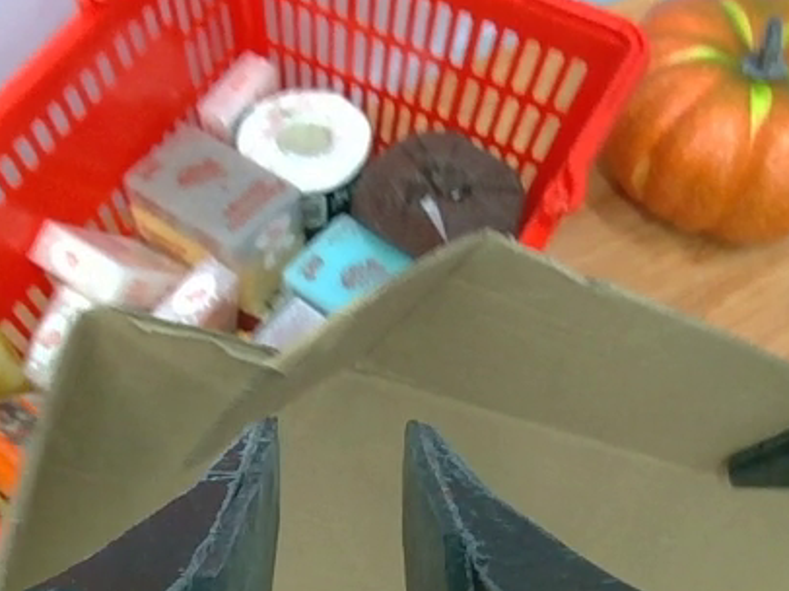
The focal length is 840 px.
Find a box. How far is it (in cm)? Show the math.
Pixel: (214, 207)
Edge pixels: (146, 159), (287, 263)
Size in pixels = sqrt((287 - 146)**2 + (263 - 159)**2) = 175 px
Physical size ~ 12.4 cm
Depth = focal length * physical size / size in pixels = 840 * 12.4 / 175 = 59.5 cm
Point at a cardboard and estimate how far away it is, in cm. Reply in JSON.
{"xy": [591, 397], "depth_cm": 22.2}
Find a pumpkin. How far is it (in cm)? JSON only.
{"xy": [758, 123], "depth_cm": 61.8}
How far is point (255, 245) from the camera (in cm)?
56.6
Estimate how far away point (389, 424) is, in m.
0.225
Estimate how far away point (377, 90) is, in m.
0.638
